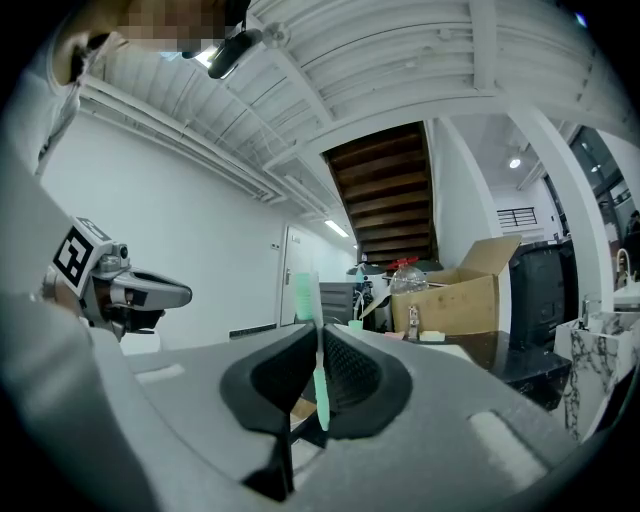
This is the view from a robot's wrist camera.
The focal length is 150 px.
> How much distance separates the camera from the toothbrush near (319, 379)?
approx. 10.7cm
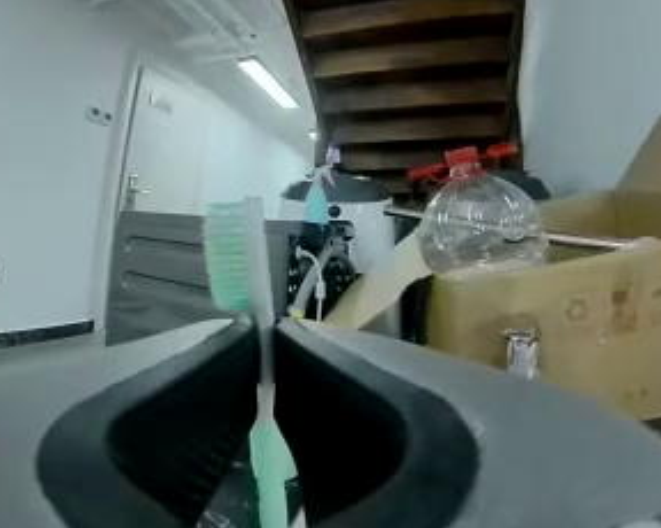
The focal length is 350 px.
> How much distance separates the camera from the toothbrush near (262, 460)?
approx. 13.5cm
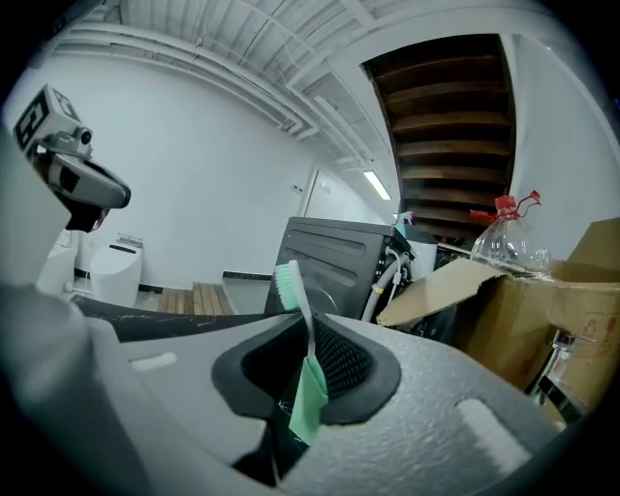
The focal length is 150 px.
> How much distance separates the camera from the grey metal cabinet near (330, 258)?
approx. 50.1cm
